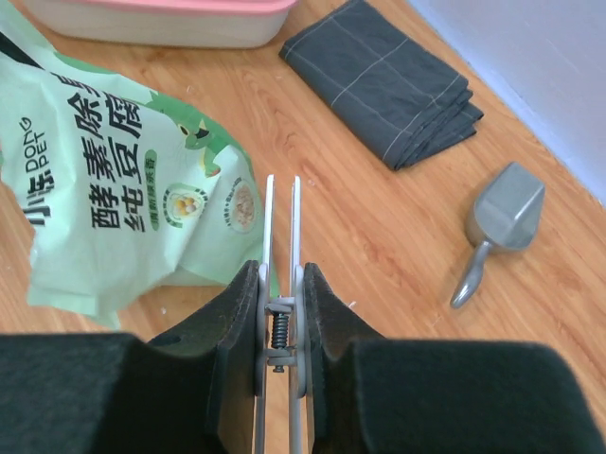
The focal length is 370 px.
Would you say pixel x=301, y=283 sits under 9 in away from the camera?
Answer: Yep
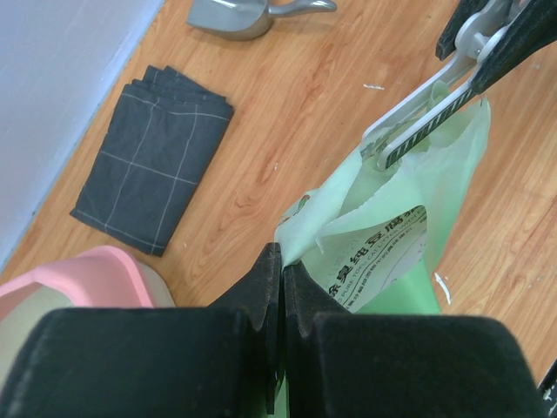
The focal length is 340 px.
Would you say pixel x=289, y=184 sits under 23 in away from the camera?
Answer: Yep
